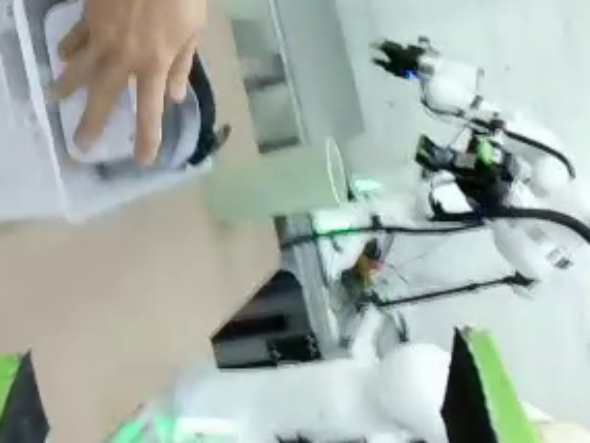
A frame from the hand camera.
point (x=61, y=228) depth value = 22.7 in
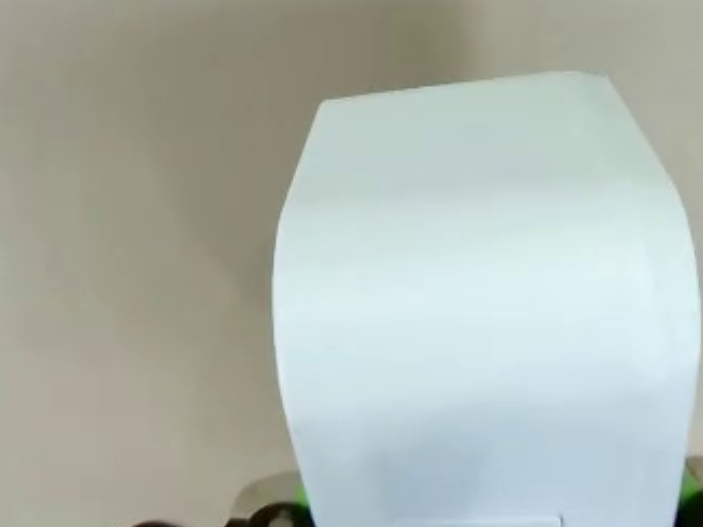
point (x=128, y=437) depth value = 10.1 in
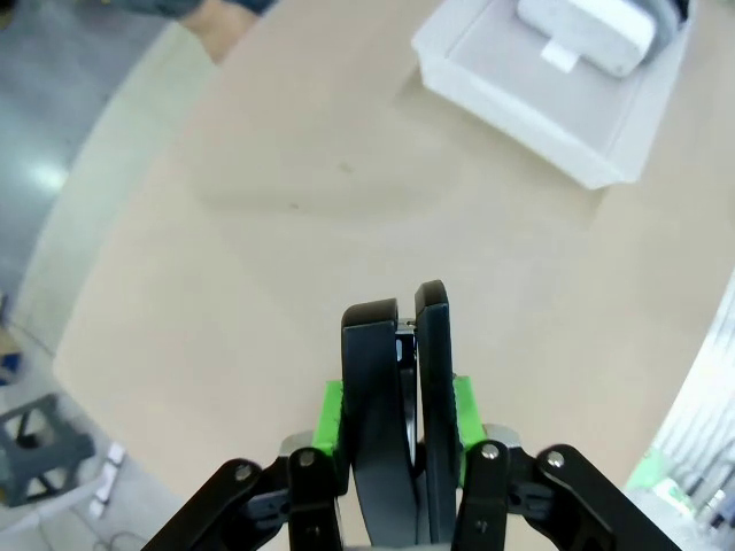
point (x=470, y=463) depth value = 3.7 in
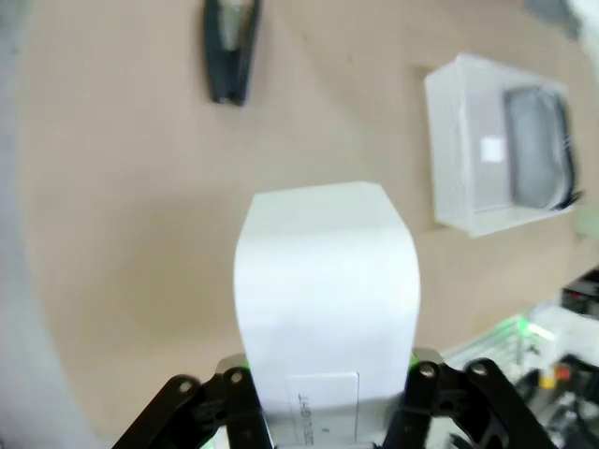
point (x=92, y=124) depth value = 11.0 in
